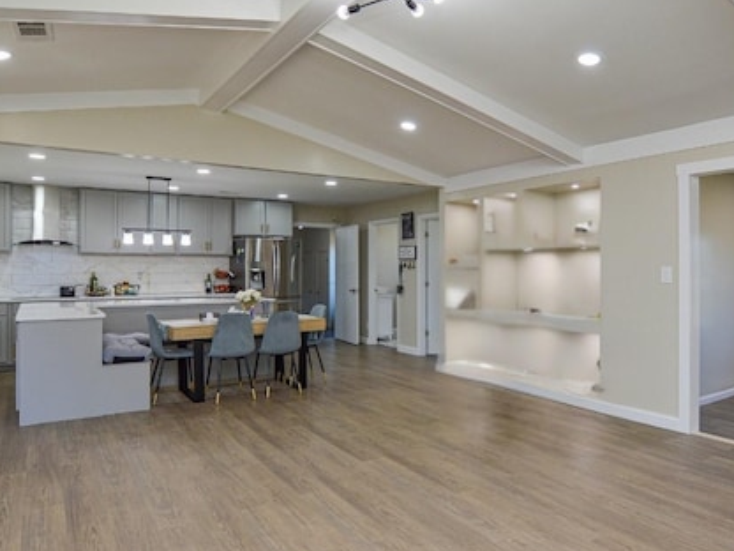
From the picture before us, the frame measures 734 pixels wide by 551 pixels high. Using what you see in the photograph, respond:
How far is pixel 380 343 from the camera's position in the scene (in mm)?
9507

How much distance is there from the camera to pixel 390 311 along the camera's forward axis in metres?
9.40

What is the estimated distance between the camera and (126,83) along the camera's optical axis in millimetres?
4857

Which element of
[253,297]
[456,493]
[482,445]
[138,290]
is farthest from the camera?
[138,290]

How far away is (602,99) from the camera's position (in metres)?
4.23

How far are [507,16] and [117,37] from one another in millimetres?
2416

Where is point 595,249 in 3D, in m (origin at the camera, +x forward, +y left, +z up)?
(5.91, -2.40, 0.27)

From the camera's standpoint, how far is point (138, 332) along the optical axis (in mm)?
6788

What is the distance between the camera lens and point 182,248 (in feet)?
28.0

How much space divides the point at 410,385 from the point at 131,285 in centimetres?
446

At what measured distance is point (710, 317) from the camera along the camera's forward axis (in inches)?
216

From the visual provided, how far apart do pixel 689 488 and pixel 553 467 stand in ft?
2.62

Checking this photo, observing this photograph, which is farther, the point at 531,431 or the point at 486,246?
the point at 486,246

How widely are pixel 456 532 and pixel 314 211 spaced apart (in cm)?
772

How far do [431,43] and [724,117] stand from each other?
2242 millimetres

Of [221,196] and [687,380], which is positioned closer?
[687,380]

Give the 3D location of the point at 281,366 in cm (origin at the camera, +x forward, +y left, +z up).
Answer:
(665, 95, -103)

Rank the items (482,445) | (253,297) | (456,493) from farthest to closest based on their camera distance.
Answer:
1. (253,297)
2. (482,445)
3. (456,493)

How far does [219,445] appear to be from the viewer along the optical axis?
431 centimetres

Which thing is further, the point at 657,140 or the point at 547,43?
the point at 657,140

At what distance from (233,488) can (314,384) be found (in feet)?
9.72

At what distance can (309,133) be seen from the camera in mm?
6064

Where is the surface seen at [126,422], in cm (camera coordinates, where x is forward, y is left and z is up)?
(500, 199, -123)
